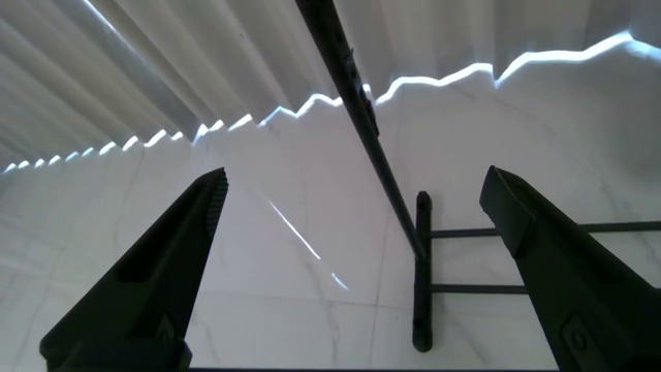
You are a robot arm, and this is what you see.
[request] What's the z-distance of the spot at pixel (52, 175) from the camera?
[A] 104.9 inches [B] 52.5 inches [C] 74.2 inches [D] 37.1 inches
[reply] C
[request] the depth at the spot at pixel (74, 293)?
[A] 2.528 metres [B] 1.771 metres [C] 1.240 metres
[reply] C
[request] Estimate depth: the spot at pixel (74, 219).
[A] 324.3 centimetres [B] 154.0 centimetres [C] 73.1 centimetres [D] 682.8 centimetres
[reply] B
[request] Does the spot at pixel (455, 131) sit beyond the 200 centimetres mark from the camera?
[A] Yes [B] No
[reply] B
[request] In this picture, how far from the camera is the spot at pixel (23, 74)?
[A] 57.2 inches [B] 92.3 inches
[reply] A
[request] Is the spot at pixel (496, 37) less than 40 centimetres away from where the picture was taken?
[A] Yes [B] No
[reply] B
